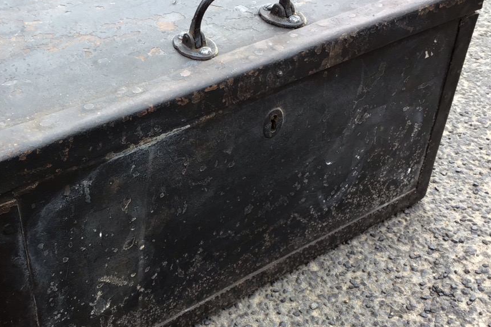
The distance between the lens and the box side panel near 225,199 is 83.6 cm.
